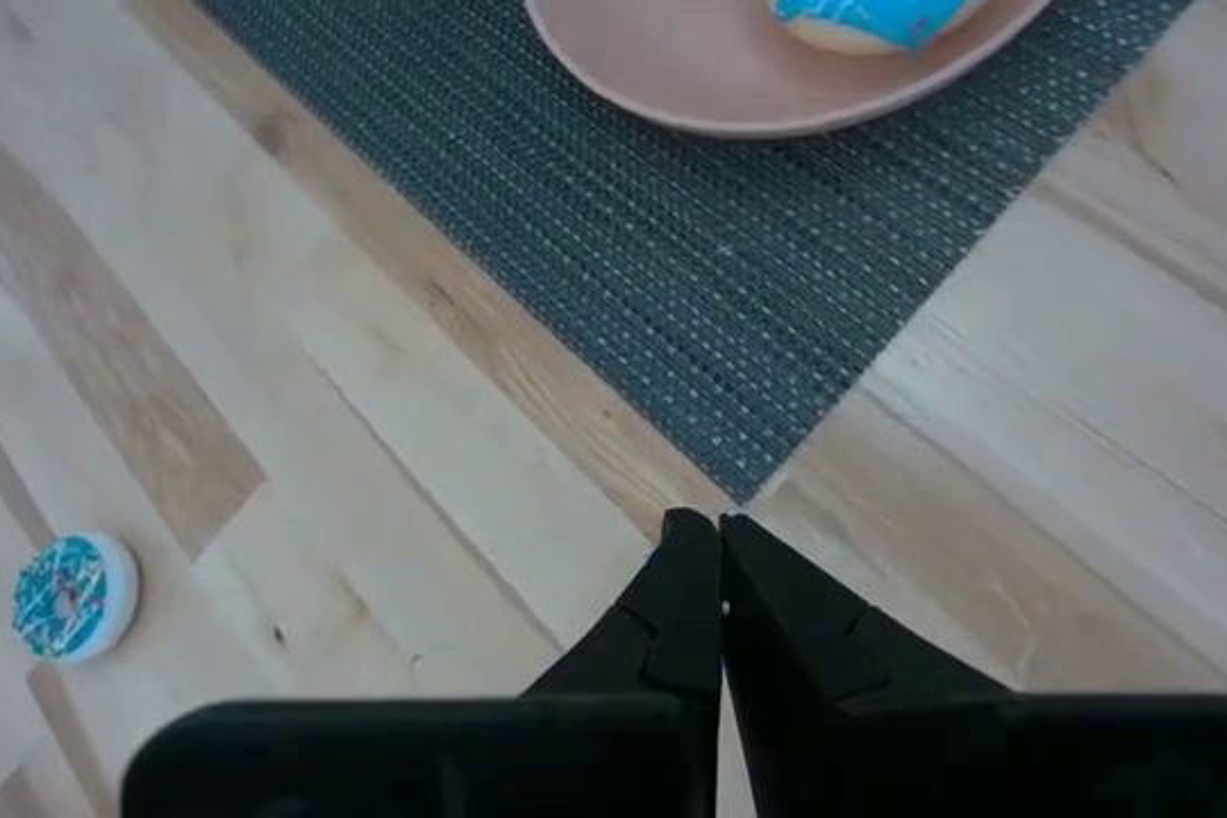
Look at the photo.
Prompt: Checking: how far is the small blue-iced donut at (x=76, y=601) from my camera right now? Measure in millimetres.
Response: 274 mm

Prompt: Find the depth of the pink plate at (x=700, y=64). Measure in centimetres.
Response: 25.2 cm

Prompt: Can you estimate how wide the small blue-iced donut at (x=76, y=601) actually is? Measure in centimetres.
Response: 4.9 cm

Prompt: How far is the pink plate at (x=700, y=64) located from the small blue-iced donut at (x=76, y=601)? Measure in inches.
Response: 11.9 in

